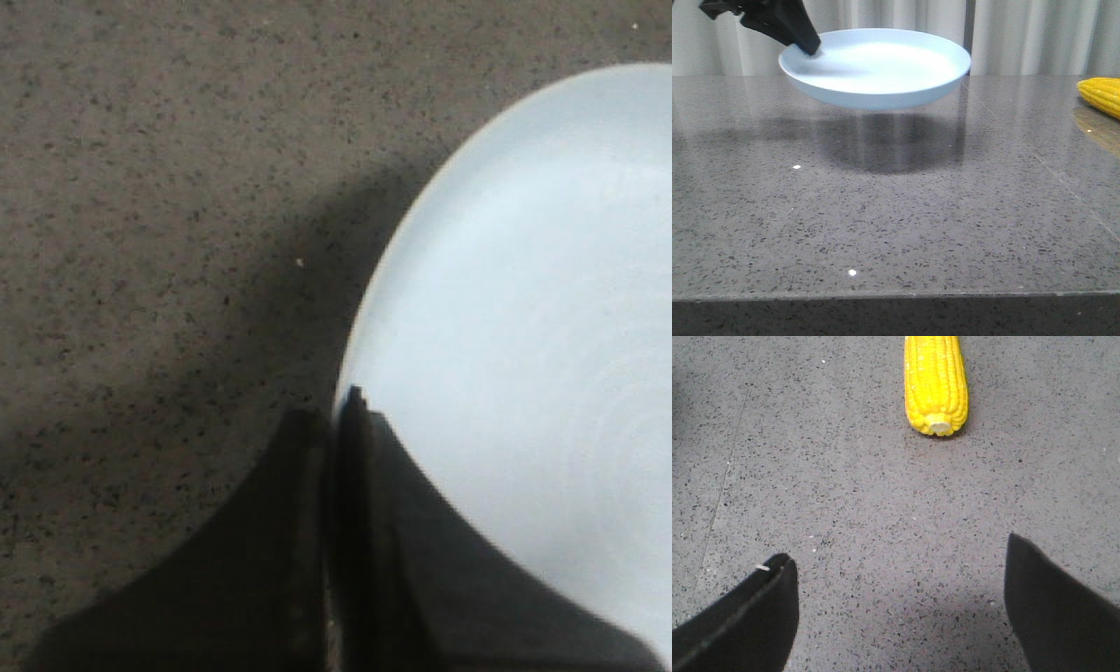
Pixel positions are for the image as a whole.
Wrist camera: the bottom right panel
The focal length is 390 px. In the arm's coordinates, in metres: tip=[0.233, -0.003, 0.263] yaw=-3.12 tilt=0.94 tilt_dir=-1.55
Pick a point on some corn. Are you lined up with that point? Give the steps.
Corn: at (936, 365)
Where the gripper would land, going straight down: (908, 659)
Gap right in the image: about 0.029 m
Gap up in the image: about 0.208 m
Image right, in the arm's axes = (cos(yaw), sin(yaw)) = (cos(-3.12), sin(-3.12)) = (-1.000, -0.022)
Image up, in the arm's axes = (-sin(yaw), cos(yaw)) = (0.022, -1.000)
Move = gap right * image right + gap up * image up = 0.029 * (-1.000, -0.022) + 0.208 * (0.022, -1.000) = (-0.024, -0.209) m
New position = tip + move = (0.233, -0.003) + (-0.024, -0.209) = (0.209, -0.212) m
Length of the move = sqrt((-0.024)^2 + (-0.209)^2) = 0.210 m
Lined up (within 0.02 m)? 0.210 >= 0.02, so no
